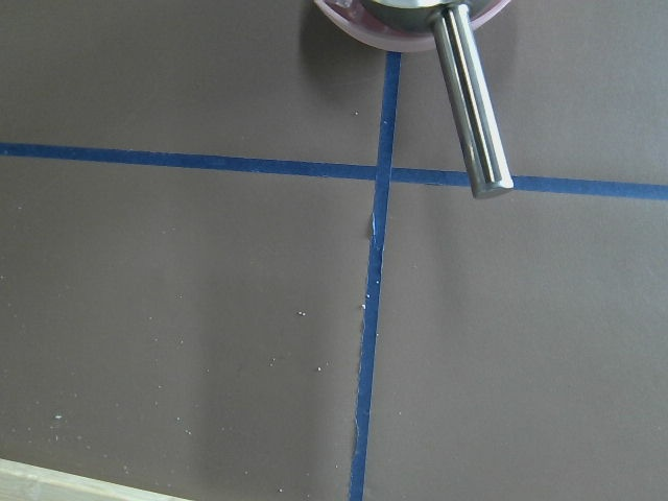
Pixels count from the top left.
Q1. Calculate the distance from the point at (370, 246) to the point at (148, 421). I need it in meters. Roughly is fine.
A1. 0.21 metres

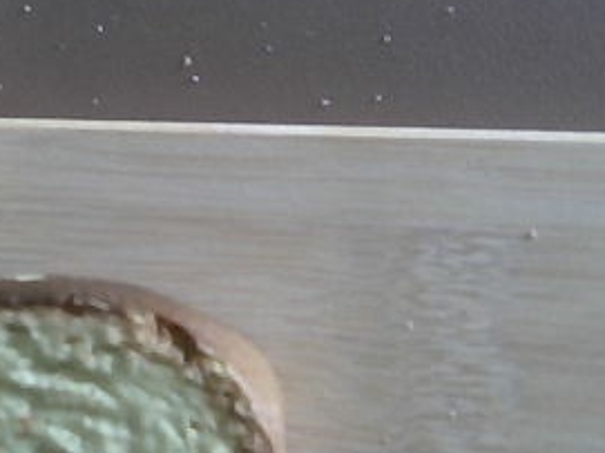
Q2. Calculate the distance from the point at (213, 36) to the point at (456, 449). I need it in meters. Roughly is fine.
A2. 0.09 metres

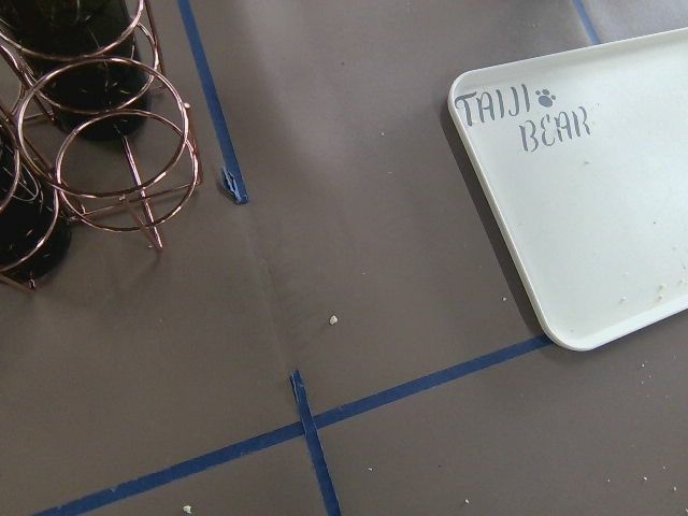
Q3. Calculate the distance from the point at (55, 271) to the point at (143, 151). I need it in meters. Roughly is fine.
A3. 0.11 metres

